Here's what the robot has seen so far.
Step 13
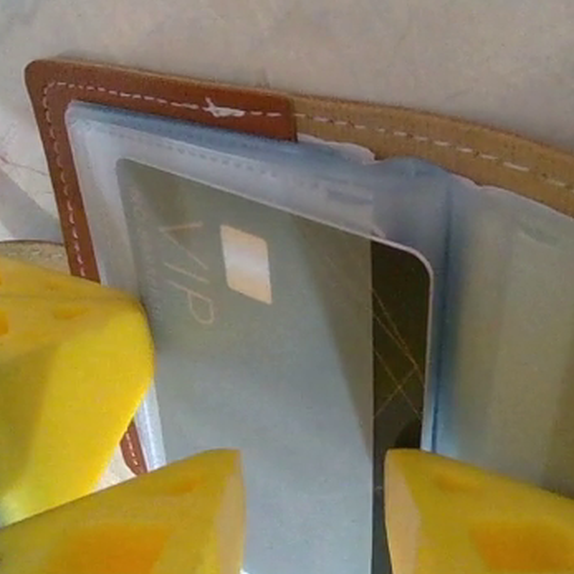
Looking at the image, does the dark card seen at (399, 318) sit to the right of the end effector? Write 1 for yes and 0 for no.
1
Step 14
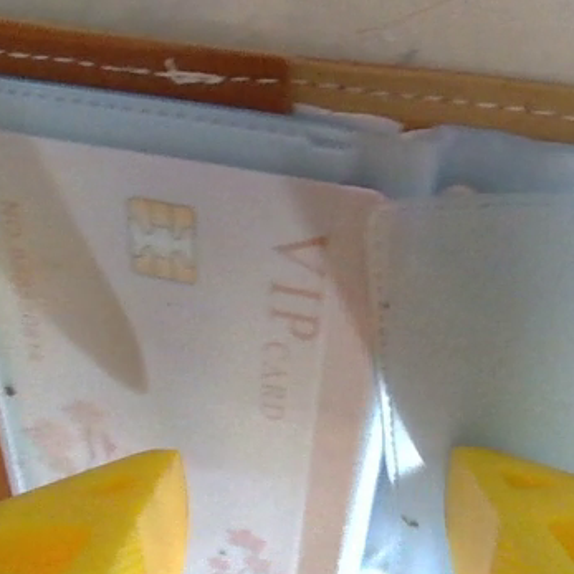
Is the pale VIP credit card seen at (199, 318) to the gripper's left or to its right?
That's left.
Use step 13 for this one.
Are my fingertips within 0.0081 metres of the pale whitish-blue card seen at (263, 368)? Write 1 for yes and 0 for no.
0
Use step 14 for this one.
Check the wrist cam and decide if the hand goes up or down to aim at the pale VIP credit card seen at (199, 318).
Up, toward the pale VIP credit card seen at (199, 318).
